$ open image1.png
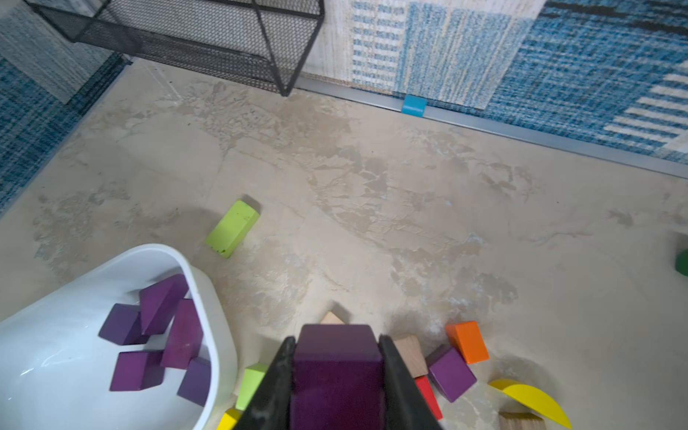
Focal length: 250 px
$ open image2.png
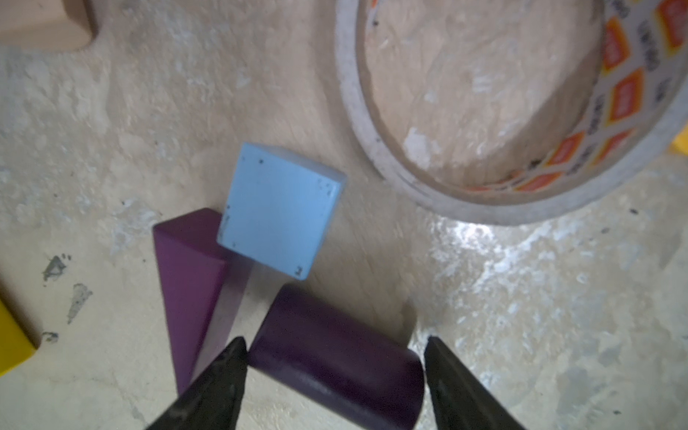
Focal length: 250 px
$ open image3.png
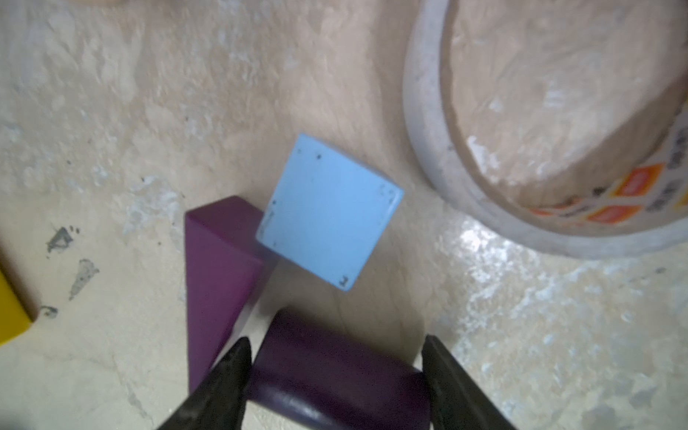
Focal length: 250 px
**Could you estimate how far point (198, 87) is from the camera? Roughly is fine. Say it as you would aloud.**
ninety-two millimetres

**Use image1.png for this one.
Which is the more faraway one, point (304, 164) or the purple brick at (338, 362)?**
point (304, 164)

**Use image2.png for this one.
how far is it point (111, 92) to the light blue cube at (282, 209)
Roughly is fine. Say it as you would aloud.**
ninety-five millimetres

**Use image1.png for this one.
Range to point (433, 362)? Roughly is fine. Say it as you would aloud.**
two hundred twenty-one millimetres

